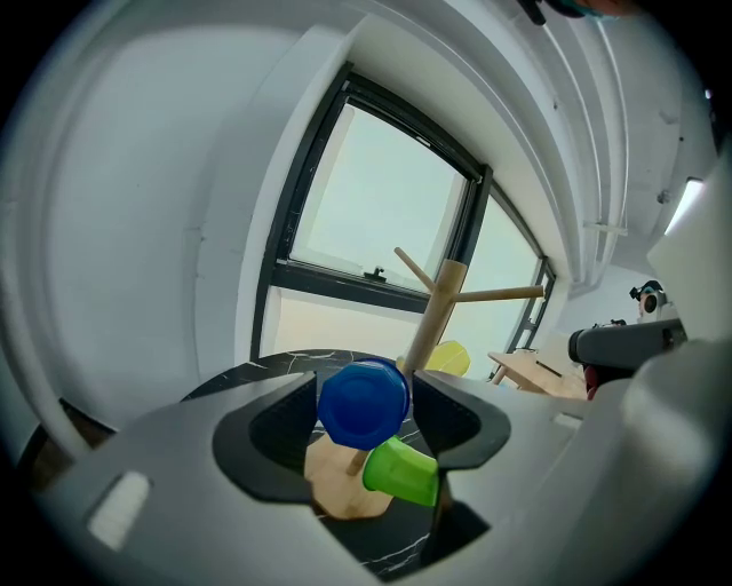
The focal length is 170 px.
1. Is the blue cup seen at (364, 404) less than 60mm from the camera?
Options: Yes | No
No
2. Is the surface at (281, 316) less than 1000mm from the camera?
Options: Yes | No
Yes
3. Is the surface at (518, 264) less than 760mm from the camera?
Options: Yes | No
No
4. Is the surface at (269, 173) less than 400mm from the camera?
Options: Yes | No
Yes
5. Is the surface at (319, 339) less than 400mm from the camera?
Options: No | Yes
No
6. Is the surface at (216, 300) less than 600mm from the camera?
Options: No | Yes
Yes
